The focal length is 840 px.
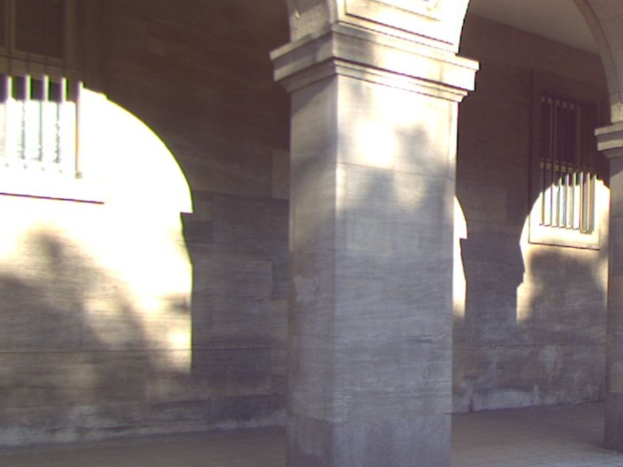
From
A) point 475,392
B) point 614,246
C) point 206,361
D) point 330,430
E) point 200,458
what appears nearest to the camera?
point 330,430

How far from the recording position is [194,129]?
9.34 metres

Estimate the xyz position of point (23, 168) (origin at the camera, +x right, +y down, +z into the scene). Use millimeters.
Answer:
(-2701, -573, 8762)

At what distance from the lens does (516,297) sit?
11526 mm

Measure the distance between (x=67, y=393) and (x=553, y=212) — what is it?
7290mm

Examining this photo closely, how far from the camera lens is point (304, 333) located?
21.0 ft

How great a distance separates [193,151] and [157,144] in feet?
1.28

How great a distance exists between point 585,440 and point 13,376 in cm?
576

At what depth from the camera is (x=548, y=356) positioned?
11745 millimetres

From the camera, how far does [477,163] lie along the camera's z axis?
11.3 meters

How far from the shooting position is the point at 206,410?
30.0ft

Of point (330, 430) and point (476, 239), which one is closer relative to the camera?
point (330, 430)

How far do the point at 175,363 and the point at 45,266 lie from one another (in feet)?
5.11

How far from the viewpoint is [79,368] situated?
28.1ft

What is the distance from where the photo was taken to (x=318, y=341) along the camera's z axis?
6.23 metres

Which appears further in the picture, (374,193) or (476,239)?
(476,239)

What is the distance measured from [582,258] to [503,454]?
5236 millimetres

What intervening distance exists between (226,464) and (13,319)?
98.1 inches

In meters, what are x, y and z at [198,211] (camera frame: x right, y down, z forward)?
(-1.15, -0.21, 9.28)

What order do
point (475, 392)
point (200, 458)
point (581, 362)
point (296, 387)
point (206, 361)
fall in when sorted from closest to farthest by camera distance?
point (296, 387)
point (200, 458)
point (206, 361)
point (475, 392)
point (581, 362)

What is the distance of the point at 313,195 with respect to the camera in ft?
20.9

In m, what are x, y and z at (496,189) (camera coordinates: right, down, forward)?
(2.53, -0.60, 11.38)

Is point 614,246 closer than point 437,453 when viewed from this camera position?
No
